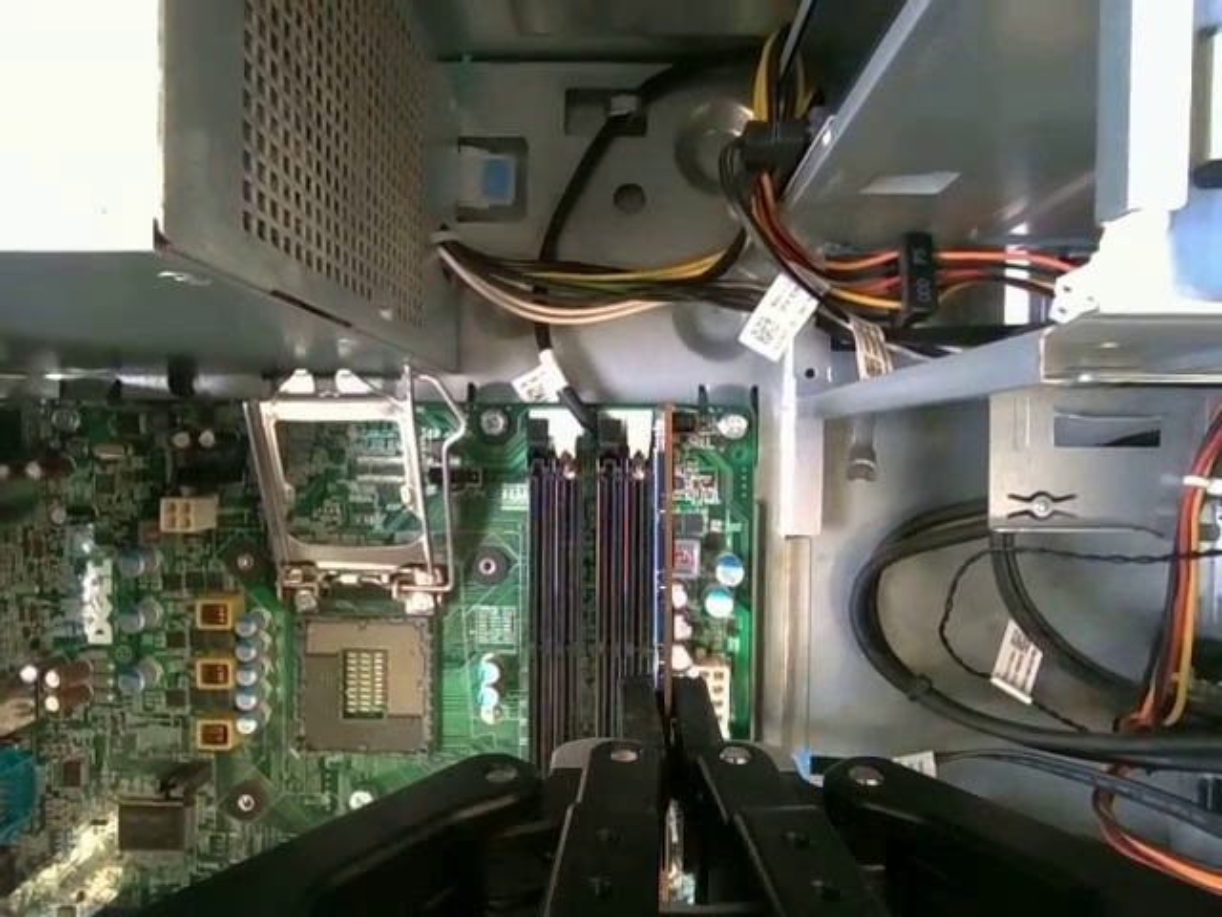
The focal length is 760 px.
Operator: Given that the ram won't move, must the processor socket go left or right to reach it?
Robot: right
Operator: Imagine someone sliding the processor socket over to the motherboard @ x=113, y=574. Right or left, in the image?
Robot: left
Operator: Is the processor socket less than 18 mm wide?
Robot: no
